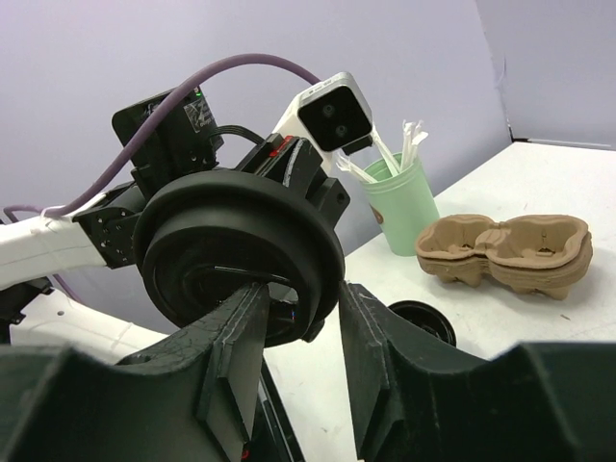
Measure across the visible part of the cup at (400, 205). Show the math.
True size: about 10.3 cm
Endpoints: (374, 215), (432, 195)
Apparent size = sqrt((432 - 374)^2 + (215 - 195)^2) = 61 px
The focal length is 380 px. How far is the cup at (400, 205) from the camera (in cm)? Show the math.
Depth = focal length * true size / apparent size = 380 * 10.3 / 61 = 64.2 cm
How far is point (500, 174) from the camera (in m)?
0.76
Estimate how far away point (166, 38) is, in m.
0.60
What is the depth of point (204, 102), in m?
0.29
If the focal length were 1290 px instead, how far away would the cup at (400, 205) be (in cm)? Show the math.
Depth = focal length * true size / apparent size = 1290 * 10.3 / 61 = 217.8 cm
